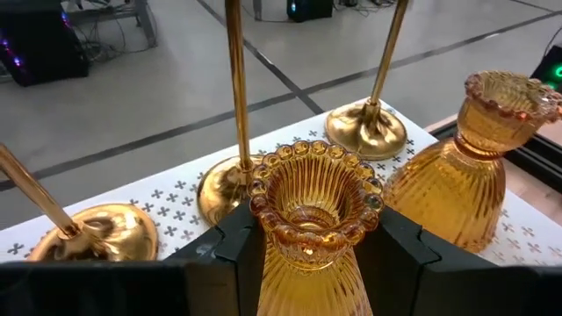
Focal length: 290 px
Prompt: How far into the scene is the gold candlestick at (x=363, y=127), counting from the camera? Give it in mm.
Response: 223 mm

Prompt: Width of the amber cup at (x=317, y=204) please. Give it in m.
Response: 0.036 m

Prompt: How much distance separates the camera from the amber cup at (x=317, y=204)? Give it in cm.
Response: 9.9 cm

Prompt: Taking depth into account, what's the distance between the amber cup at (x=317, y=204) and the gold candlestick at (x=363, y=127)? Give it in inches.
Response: 5.5 in

